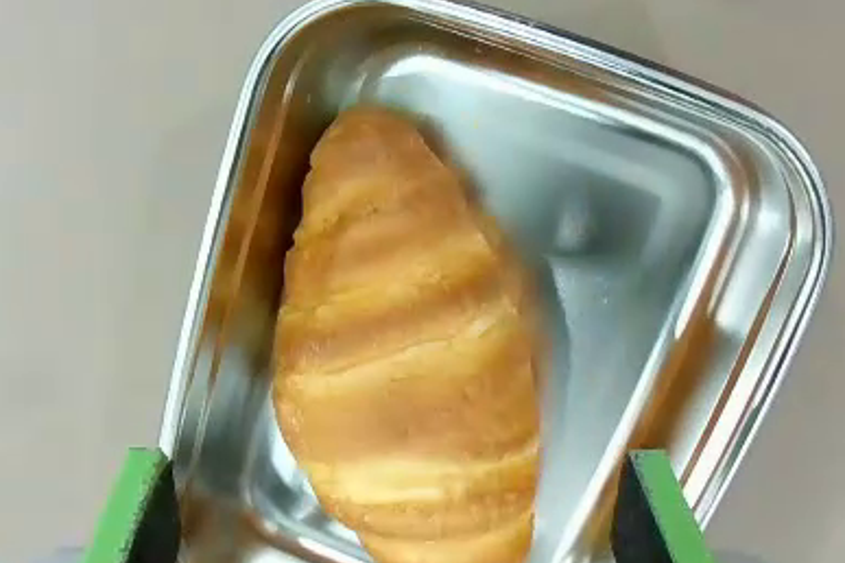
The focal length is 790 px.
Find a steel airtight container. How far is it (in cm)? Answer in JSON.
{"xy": [758, 199], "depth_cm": 18.6}
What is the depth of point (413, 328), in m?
0.18
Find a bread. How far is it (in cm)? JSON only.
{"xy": [409, 352], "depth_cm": 18.0}
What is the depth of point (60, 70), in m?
0.23
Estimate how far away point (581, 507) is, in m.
0.22
